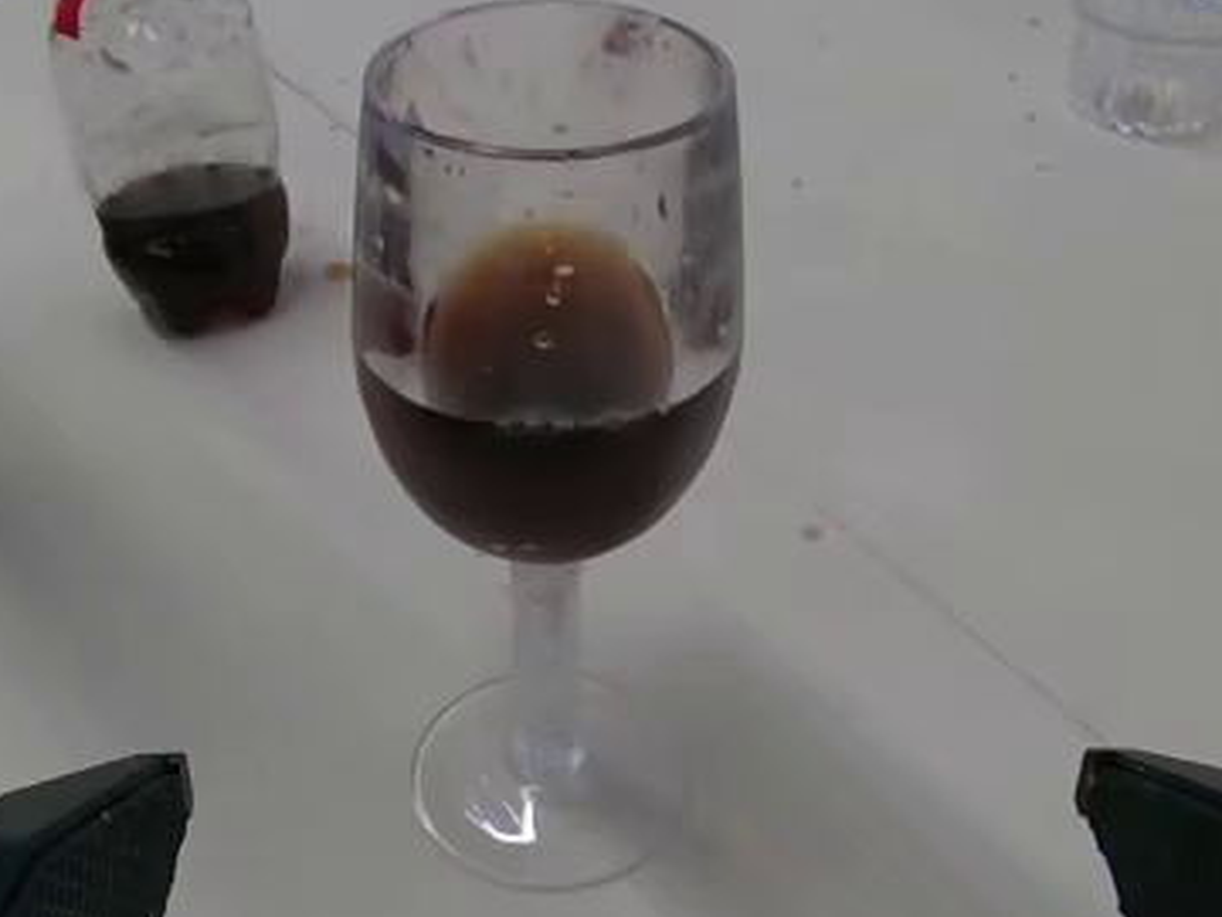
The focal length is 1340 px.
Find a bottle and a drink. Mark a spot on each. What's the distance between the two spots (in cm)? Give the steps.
Bottle: at (161, 73), depth: about 39.2 cm
Drink: at (191, 232), depth: about 42.2 cm
Offset in the image plane: about 3.8 cm
Depth offset = 42.2 - 39.2 = 3.0 cm
Total distance = sqrt(offset in the image plane^2 + depth offset^2) = sqrt(3.8^2 + 3.0^2) = 4.8 cm
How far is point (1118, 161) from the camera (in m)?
0.540
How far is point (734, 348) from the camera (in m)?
0.227
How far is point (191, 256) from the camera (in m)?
0.427
